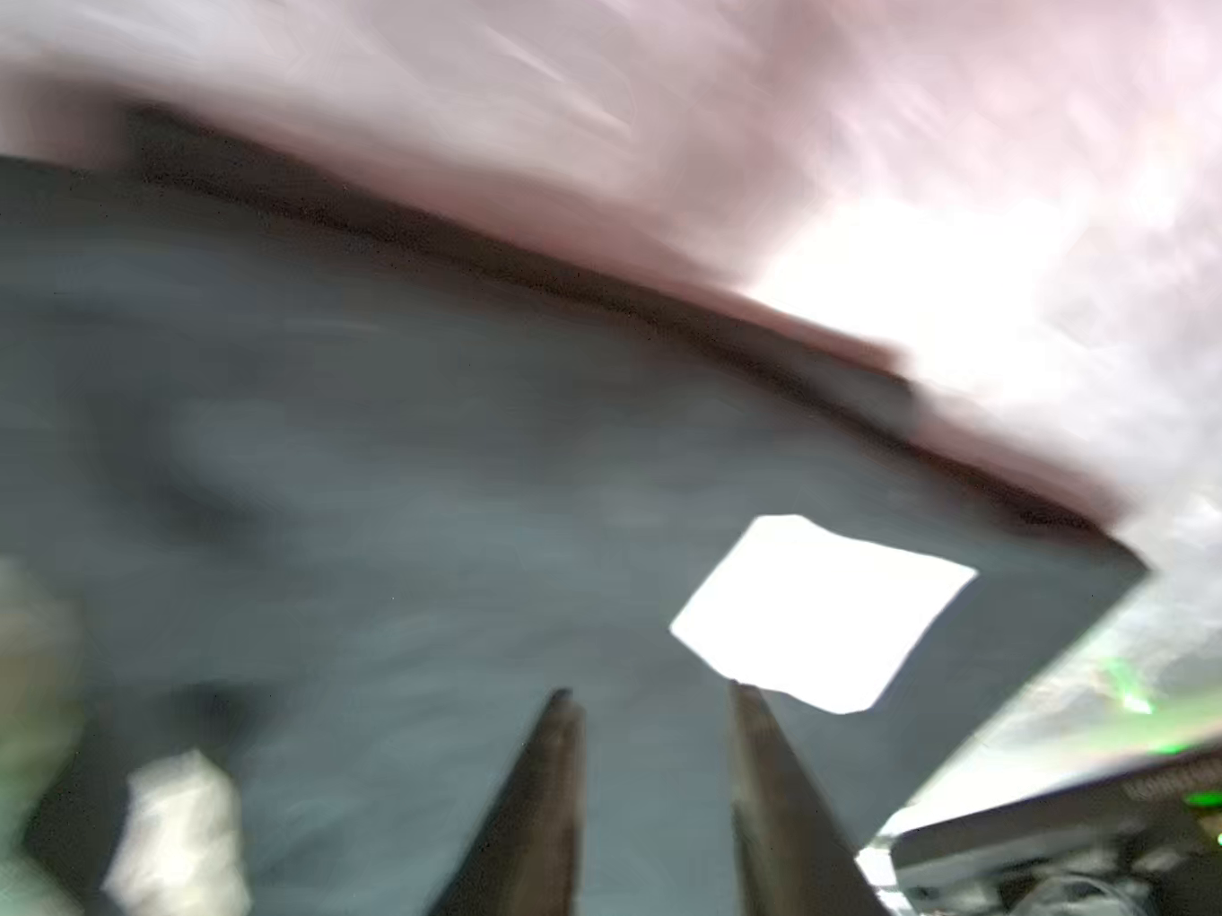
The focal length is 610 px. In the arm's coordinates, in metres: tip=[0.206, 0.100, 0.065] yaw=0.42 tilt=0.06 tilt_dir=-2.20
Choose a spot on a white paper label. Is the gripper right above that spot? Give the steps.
White paper label: at (823, 612)
Going straight down, the gripper lands at: (663, 514)
Gap right in the picture ≈ 0.042 m
Gap up in the picture ≈ -0.033 m
Picture right, in the arm's axes = (cos(yaw), sin(yaw)) = (cos(0.42), sin(0.42)) = (0.913, 0.408)
Picture up, in the arm's axes = (-sin(yaw), cos(yaw)) = (-0.408, 0.913)
Move = gap right × picture right + gap up × picture up = 0.042 × (0.913, 0.408) + (-0.033) × (-0.408, 0.913) = (0.052, -0.013) m
Target = tip + move = (0.206, 0.100) + (0.052, -0.013) = (0.258, 0.087) m
Length of the move = √(0.052² + (-0.013)²) = 0.054 m
Lined up (within 0.02 m)? 0.054 ≥ 0.02, so no
